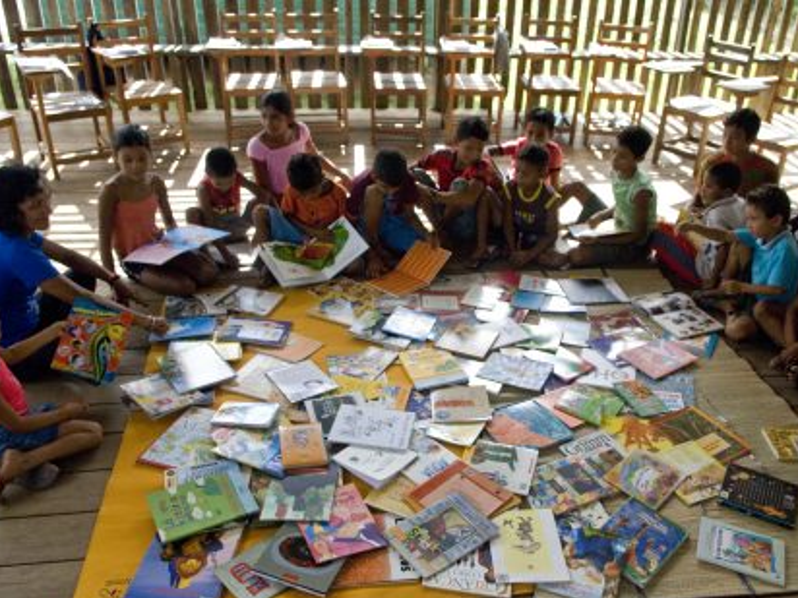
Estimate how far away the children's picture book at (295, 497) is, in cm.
211.3
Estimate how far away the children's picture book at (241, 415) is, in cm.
244.1
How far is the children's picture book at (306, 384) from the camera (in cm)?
265.0
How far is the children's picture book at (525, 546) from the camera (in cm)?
200.0
